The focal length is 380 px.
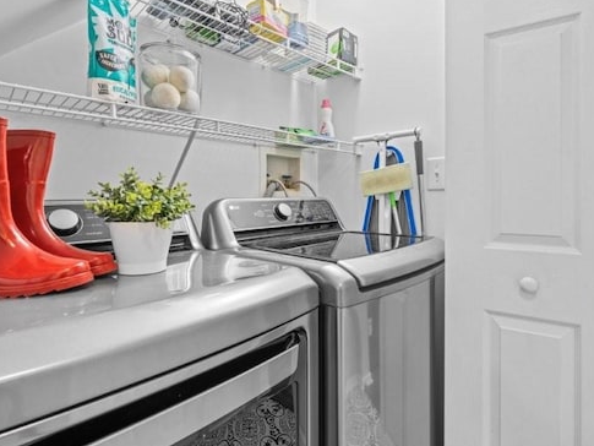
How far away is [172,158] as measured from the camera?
1460 millimetres

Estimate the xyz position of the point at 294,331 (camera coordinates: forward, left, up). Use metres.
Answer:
(0.73, 0.00, -0.20)

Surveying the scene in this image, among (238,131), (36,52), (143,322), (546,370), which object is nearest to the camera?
(143,322)

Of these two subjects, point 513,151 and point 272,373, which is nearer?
point 272,373

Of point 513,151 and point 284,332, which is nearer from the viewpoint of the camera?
point 284,332

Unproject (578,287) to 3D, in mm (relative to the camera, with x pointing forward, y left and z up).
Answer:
(869, -676, -154)

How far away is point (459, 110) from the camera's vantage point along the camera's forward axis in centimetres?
101

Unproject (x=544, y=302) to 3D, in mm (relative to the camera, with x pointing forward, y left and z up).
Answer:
(915, -620, -197)

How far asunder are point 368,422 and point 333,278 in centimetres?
33

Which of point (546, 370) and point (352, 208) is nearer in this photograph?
point (546, 370)

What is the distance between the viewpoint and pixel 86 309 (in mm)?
551

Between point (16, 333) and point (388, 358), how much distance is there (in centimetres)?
71

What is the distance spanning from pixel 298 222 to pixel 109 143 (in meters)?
0.69

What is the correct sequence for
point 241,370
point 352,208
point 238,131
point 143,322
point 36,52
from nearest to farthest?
point 143,322 < point 241,370 < point 36,52 < point 238,131 < point 352,208

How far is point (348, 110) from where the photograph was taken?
1888mm

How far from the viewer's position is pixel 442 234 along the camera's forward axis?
1.58 metres

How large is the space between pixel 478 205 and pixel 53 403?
967mm

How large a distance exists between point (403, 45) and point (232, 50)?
0.76 metres

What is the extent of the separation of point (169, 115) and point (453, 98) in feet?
2.71

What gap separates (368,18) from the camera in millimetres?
1809

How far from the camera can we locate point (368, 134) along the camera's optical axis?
1812 mm

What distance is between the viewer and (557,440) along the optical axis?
35.5 inches

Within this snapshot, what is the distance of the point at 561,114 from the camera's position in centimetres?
88
